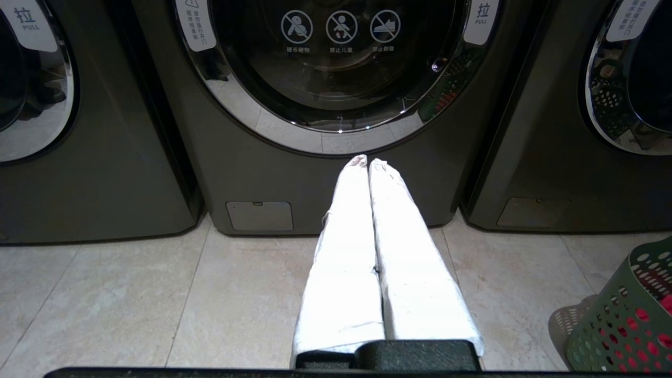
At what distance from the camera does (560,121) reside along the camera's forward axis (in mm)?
705

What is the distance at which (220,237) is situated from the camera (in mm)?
953

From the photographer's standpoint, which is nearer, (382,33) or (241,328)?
(382,33)

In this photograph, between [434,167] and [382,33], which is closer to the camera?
[382,33]

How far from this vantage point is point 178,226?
0.921 metres

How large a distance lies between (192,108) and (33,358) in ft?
2.105

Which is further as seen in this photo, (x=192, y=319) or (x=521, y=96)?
(x=192, y=319)

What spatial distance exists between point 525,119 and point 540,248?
406mm

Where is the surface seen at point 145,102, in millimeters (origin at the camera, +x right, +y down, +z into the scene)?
(-379, -177, 684)

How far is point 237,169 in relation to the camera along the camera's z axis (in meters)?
0.770

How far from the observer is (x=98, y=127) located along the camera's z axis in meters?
0.687

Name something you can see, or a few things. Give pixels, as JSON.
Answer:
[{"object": "clothes", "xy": [667, 303]}]

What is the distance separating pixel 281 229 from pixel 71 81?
0.537 meters

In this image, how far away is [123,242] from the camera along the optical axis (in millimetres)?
933

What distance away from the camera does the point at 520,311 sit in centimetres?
80.7

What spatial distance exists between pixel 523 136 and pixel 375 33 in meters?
0.405

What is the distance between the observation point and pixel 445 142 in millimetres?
756

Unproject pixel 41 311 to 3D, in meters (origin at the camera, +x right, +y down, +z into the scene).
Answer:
(-0.691, 0.283, 0.806)
